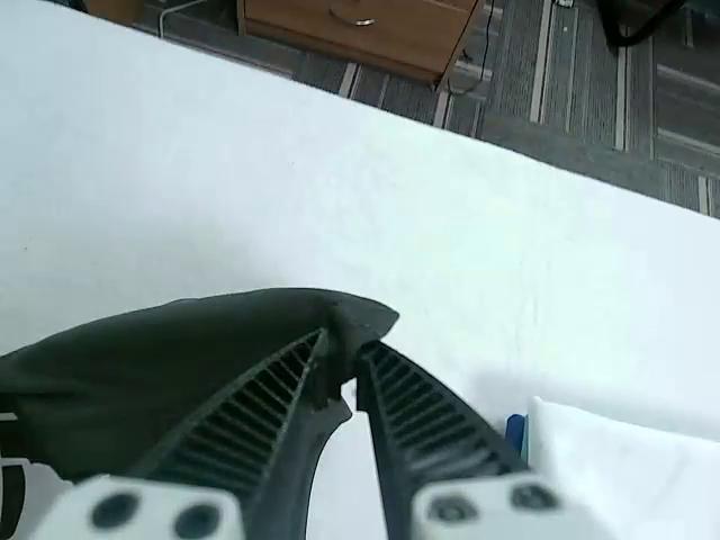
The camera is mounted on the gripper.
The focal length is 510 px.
Going straight from the surface at (x=54, y=82) to the surface at (x=528, y=127) covers 1.13m.
The range from the camera to the surface at (x=444, y=71) is 1.22m.
The surface at (x=614, y=447) appears at a camera distance of 0.22m.
The surface at (x=512, y=223) lies at roughly 0.30m from the camera.
A straight line from the surface at (x=138, y=63) to the surface at (x=614, y=447) would be 0.32m long.
